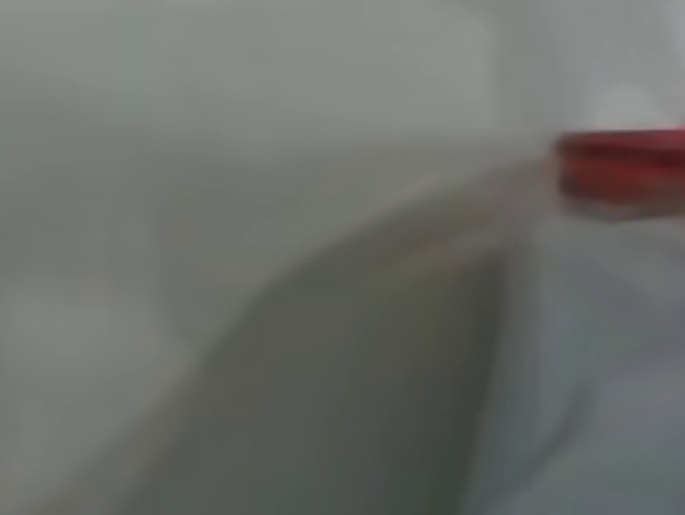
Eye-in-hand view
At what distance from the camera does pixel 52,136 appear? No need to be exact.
10 in
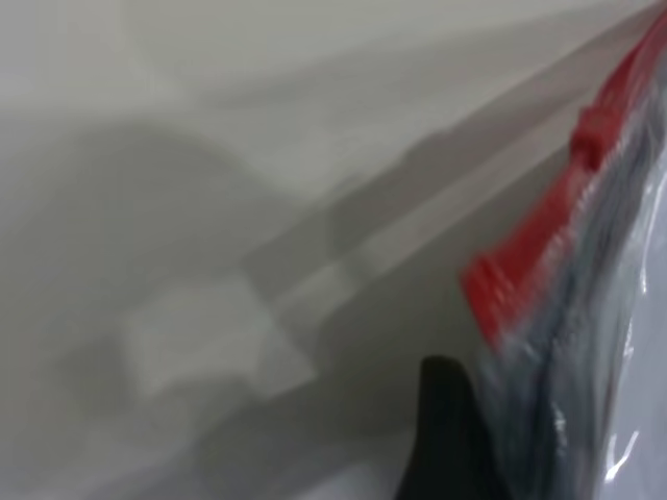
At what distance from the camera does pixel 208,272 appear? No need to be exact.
5 in
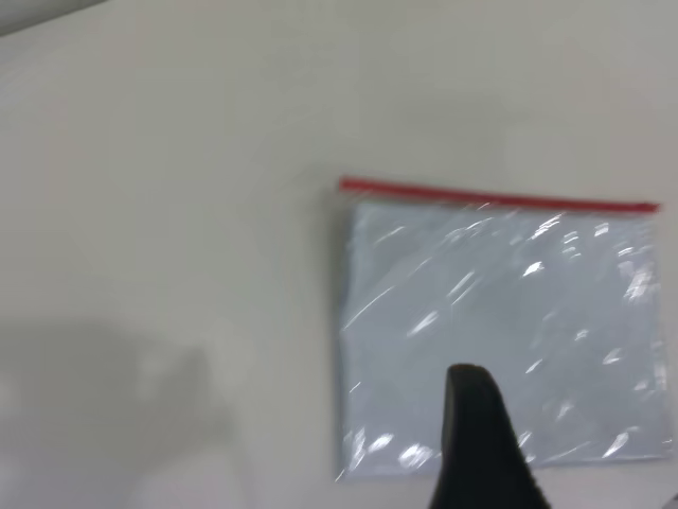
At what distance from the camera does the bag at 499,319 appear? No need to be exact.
20 in
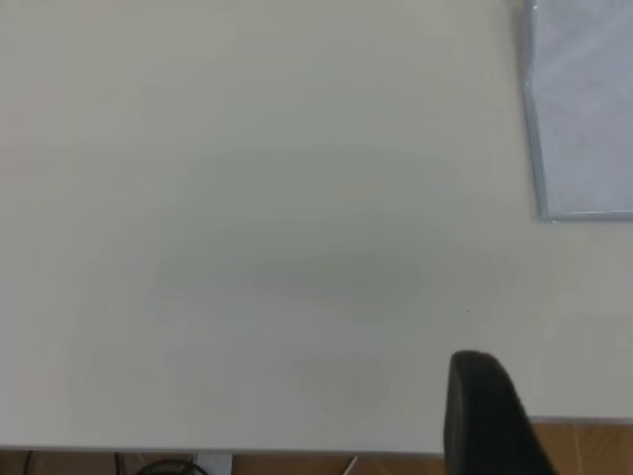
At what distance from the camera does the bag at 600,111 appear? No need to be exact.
22 in
